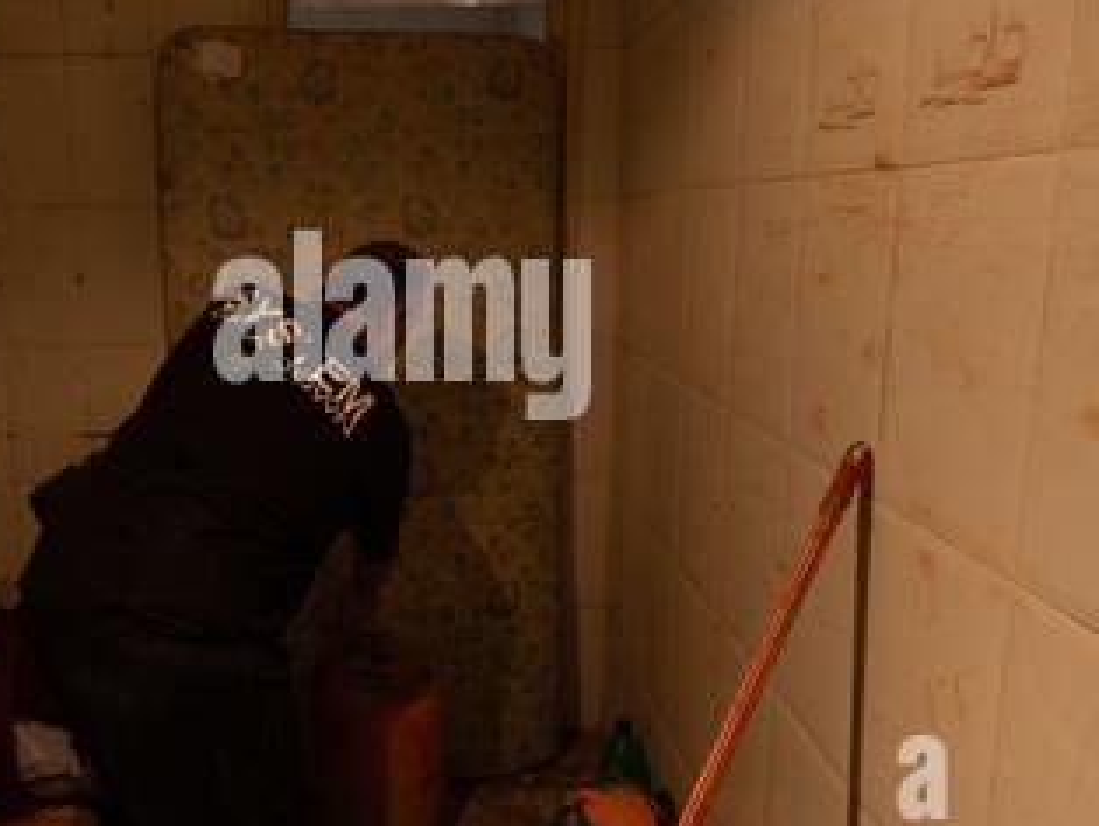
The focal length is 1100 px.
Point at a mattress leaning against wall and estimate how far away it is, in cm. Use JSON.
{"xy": [432, 197], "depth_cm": 281.7}
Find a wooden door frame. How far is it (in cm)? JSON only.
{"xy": [572, 78], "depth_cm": 289.5}
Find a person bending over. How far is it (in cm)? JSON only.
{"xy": [211, 579], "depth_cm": 214.4}
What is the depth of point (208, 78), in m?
2.75
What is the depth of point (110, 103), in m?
2.90
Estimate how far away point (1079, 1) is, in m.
1.18
